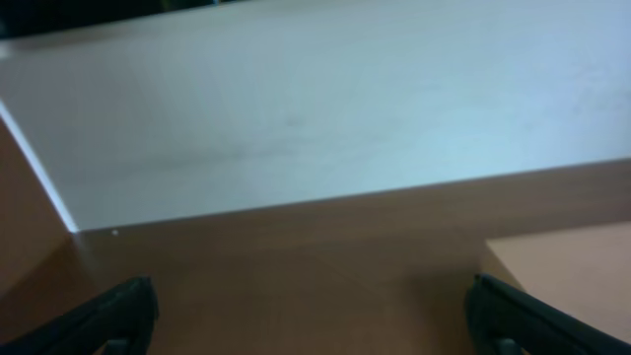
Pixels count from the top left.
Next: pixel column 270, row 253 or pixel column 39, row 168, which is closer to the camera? pixel column 270, row 253
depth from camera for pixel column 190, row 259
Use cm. about 54.2 centimetres
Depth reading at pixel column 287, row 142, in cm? about 61.9 centimetres
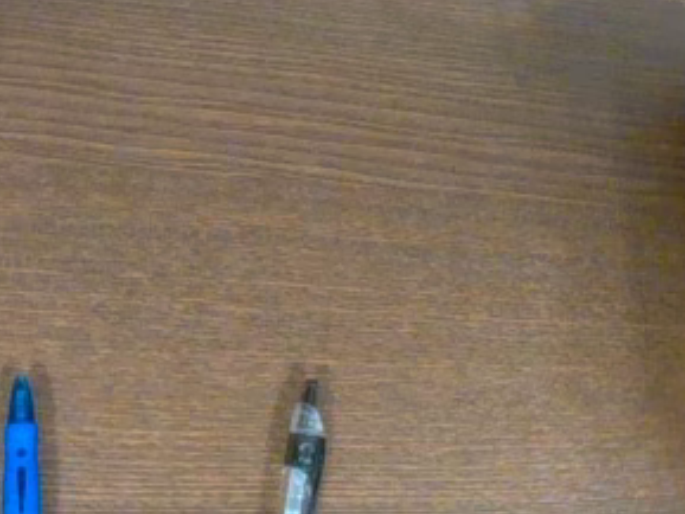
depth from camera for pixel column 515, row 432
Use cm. about 30.3 centimetres
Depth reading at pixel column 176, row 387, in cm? about 28.9 centimetres
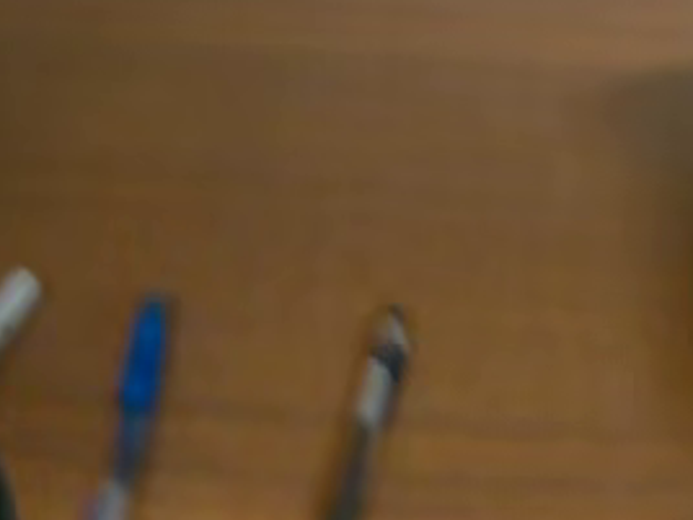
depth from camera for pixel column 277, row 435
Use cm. about 33.9 centimetres
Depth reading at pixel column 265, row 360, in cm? about 36.1 centimetres
